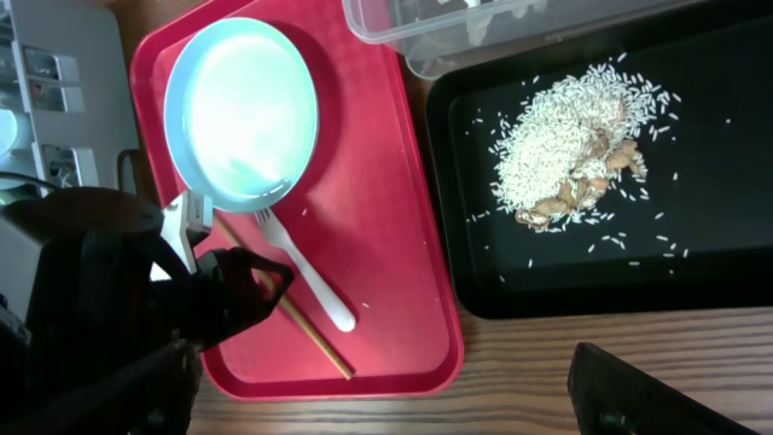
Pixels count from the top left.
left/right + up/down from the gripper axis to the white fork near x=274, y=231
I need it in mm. Move the gripper 110mm to the left and 105mm down.
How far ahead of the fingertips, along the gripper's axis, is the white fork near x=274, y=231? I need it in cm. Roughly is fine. 28cm or so.
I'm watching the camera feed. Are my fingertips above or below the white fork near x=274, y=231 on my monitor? The fingertips appear below the white fork near x=274, y=231 in the photo.
